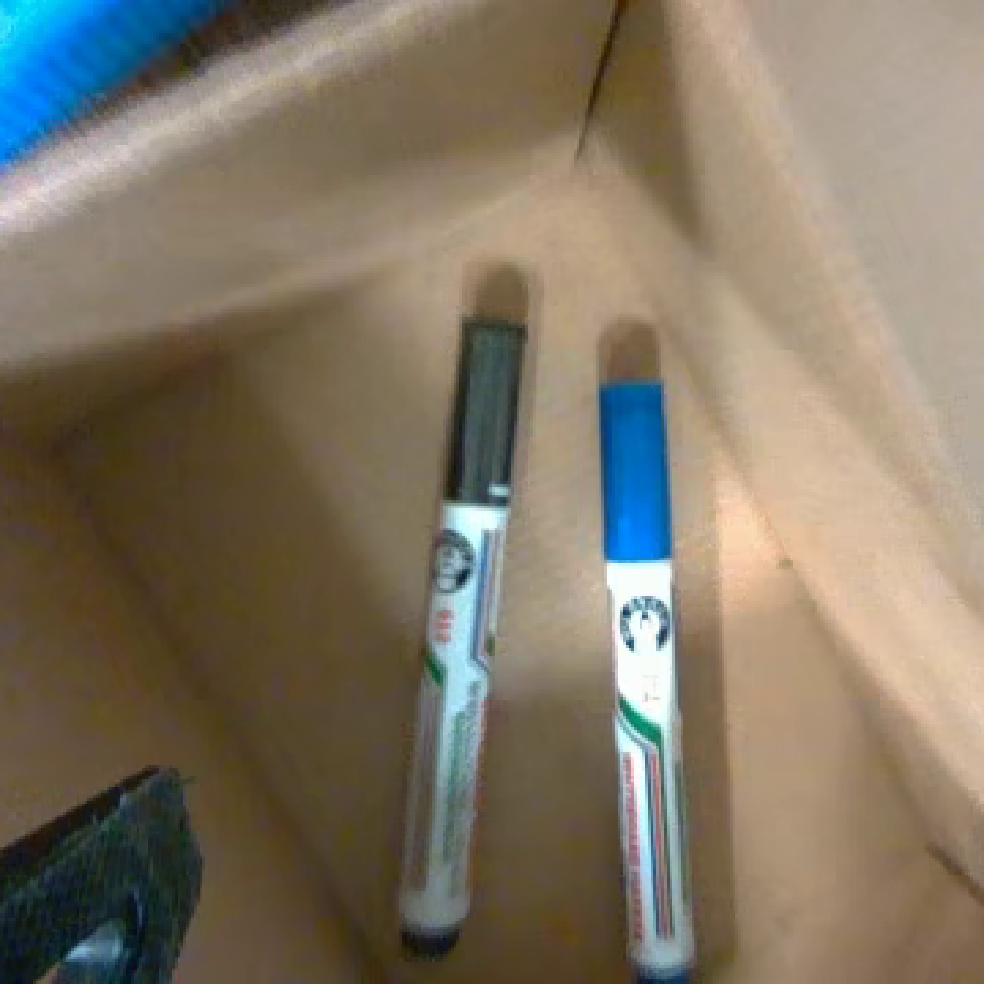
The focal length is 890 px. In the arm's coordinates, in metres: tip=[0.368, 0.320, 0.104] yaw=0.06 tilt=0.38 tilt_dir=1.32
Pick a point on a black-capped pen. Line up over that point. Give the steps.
Black-capped pen: at (460, 643)
Where the gripper would land: (553, 610)
Offset right in the picture ~ -0.021 m
Offset up in the picture ~ -0.005 m
Picture right, in the arm's axes = (cos(yaw), sin(yaw)) = (cos(0.06), sin(0.06)) = (0.998, 0.060)
Picture up, in the arm's axes = (-sin(yaw), cos(yaw)) = (-0.060, 0.998)
Move = offset right * picture right + offset up * picture up = -0.021 * (0.998, 0.060) + (-0.005) * (-0.060, 0.998) = (-0.021, -0.006) m
New position = tip + move = (0.368, 0.320) + (-0.021, -0.006) = (0.347, 0.314) m
Distance to move = sqrt((-0.021)**2 + (-0.006)**2) = 0.022 m
Lined up before the move (within 0.02 m)? 0.022 >= 0.02, so no
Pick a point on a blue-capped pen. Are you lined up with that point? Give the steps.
Blue-capped pen: at (646, 687)
Where the gripper would land: (553, 610)
Offset right in the picture ~ 0.019 m
Offset up in the picture ~ -0.015 m
Picture right, in the arm's axes = (cos(yaw), sin(yaw)) = (cos(0.06), sin(0.06)) = (0.998, 0.060)
Picture up, in the arm's axes = (-sin(yaw), cos(yaw)) = (-0.060, 0.998)
Move = offset right * picture right + offset up * picture up = 0.019 * (0.998, 0.060) + (-0.015) * (-0.060, 0.998) = (0.020, -0.014) m
New position = tip + move = (0.368, 0.320) + (0.020, -0.014) = (0.388, 0.306) m
Distance to move = sqrt(0.020**2 + (-0.014)**2) = 0.024 m
Lined up (within 0.02 m)? 0.024 >= 0.02, so no
